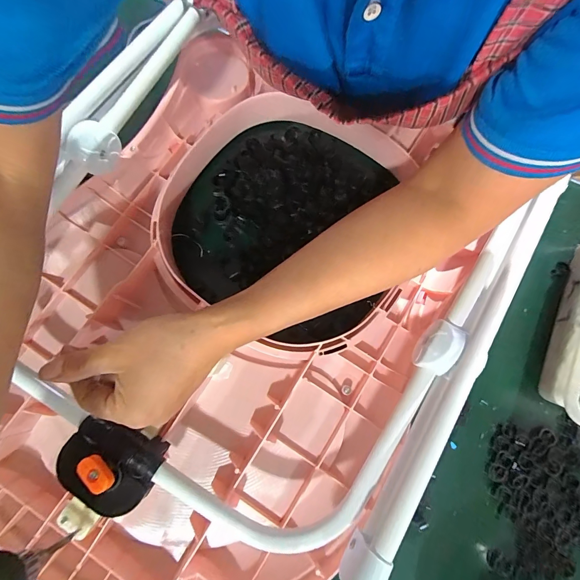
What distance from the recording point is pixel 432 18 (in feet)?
0.57

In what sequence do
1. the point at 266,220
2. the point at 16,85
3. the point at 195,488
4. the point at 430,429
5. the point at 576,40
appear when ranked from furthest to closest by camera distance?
the point at 266,220
the point at 195,488
the point at 430,429
the point at 16,85
the point at 576,40

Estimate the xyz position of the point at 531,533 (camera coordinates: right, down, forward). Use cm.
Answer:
(25.5, 25.7, 34.4)

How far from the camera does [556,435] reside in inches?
14.19

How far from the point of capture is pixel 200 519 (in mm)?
306

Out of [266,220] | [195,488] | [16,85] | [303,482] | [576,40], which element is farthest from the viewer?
[266,220]

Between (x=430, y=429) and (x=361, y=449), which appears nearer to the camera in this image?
(x=430, y=429)

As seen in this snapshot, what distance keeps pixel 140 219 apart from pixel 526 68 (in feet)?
1.21

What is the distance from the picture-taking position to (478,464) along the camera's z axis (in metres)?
0.37

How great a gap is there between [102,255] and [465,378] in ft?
1.24

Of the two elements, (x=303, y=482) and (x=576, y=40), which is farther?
(x=303, y=482)

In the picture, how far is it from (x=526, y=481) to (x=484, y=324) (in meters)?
0.22

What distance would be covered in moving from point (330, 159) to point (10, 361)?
36.9cm

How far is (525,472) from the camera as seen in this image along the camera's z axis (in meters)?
0.35

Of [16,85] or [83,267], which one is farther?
[83,267]

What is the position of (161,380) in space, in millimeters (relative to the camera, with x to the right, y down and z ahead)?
(-92, 65, 234)

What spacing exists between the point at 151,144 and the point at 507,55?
0.34 meters

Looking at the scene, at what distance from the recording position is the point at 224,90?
15.40 inches

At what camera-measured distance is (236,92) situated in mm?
393

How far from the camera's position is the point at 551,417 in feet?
1.21

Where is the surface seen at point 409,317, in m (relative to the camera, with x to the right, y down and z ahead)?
(0.130, 0.030, 0.353)

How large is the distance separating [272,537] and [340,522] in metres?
0.06

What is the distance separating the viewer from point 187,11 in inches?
13.77
